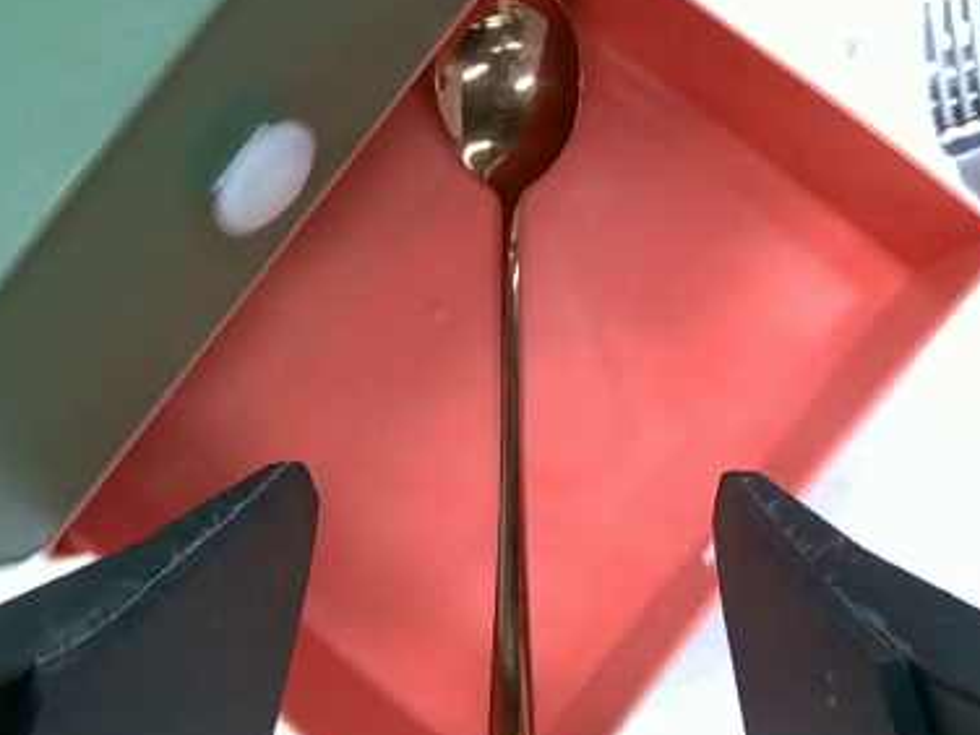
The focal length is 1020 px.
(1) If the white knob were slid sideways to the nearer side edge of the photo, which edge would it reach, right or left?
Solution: left
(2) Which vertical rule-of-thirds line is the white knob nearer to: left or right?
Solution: left
